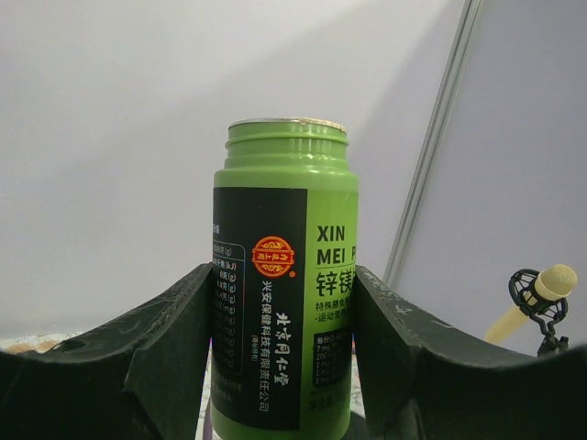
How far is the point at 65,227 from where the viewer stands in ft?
2.107

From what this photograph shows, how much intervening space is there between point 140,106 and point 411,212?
735 millimetres

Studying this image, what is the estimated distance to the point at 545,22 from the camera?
82.1 centimetres

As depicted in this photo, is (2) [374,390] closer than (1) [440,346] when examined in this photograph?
No

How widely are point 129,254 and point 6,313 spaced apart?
211 mm

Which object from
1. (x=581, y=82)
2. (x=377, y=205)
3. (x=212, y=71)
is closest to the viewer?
(x=212, y=71)

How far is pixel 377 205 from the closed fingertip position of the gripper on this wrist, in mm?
903

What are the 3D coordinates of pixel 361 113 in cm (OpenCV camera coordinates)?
(15.4, -24.1, 89.3)

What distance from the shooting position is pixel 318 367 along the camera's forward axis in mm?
117

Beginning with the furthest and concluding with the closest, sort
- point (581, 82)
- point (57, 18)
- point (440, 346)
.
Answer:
point (581, 82), point (57, 18), point (440, 346)

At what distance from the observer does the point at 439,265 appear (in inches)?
40.12

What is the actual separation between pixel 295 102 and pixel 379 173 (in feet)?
1.017

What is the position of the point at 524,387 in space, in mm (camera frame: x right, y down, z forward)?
(27, 20, 46)

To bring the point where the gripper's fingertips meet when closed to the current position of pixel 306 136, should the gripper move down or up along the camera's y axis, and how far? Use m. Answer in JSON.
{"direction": "up", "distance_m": 0.045}

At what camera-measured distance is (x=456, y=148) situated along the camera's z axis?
98.8cm

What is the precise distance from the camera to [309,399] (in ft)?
0.384

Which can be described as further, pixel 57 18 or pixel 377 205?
pixel 377 205

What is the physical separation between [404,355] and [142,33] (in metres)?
0.664

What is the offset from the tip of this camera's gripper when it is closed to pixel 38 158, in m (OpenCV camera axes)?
(-0.383, -0.114, 0.439)

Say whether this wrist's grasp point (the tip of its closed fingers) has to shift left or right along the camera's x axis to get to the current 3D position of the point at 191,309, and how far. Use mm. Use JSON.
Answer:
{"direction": "left", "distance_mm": 24}

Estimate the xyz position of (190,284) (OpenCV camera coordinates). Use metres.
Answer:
(-0.031, 0.019, 0.118)

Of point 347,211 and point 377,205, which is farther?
point 377,205

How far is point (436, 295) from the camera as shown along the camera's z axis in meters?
1.024

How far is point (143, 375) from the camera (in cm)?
7.2

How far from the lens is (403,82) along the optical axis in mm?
926

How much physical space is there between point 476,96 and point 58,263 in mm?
957

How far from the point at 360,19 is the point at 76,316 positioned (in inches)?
31.35
